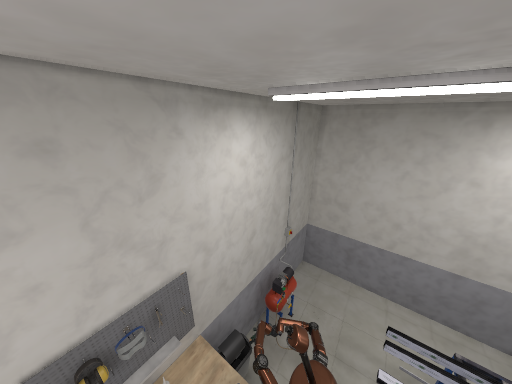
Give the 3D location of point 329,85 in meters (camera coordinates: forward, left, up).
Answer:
(1.031, -0.400, 0.579)

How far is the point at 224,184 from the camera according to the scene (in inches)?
62.66

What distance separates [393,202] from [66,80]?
342.6 cm

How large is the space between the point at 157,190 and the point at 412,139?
2.953 meters

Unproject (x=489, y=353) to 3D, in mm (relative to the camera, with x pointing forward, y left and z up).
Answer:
(2467, -3036, -2100)

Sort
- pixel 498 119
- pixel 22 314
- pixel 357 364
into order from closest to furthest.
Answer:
pixel 22 314 < pixel 498 119 < pixel 357 364

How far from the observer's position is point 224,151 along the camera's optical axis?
150.5cm

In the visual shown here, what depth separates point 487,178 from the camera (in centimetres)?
212.7

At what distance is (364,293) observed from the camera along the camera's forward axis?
3287mm

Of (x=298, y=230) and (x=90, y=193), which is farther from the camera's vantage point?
(x=298, y=230)

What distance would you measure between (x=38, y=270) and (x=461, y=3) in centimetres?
149.8

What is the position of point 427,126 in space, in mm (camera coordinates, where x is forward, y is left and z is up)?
(2296, -2075, 793)

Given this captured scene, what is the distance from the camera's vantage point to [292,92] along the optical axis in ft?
3.810

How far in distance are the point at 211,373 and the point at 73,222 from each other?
1.551 metres

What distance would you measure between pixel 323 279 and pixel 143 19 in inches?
158.86

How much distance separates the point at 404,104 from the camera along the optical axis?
2363 millimetres

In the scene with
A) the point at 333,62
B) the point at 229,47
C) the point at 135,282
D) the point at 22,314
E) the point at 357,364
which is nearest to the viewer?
the point at 229,47

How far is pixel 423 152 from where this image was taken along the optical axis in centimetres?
238.5

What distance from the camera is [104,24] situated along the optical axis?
402 millimetres

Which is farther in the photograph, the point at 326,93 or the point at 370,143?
the point at 370,143

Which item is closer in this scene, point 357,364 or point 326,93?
point 326,93

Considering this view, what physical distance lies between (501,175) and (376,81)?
7.906 feet

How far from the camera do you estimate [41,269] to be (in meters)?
0.811
